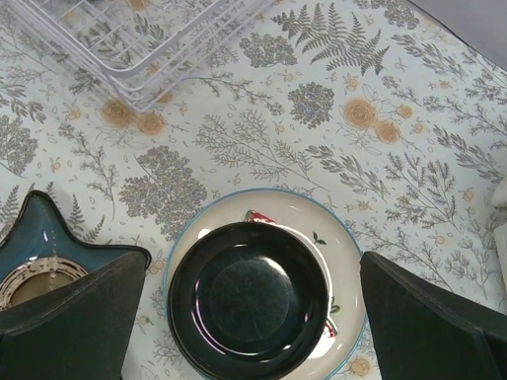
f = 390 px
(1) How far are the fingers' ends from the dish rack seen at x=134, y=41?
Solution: 42.9 centimeters
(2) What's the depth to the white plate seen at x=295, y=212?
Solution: 41.2 centimeters
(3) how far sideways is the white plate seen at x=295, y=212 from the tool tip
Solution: right: 4.3 centimeters
